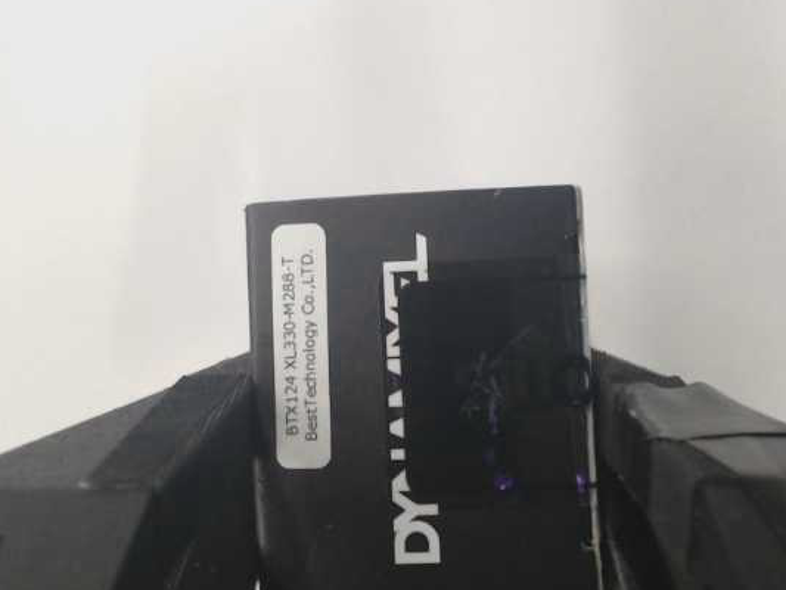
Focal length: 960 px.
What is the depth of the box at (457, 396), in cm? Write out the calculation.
Real size ≈ 4.5 cm
Edge pixels: (259, 406), (589, 391)
Apparent size = √((589 − 259)² + (406 − 391)²) = 330 px
Distance from the camera = focal length × real size ÷ apparent size = 960 × 4.5 ÷ 330 = 13.1 cm
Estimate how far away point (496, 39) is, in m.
0.185
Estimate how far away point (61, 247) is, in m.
0.182
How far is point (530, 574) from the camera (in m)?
0.125
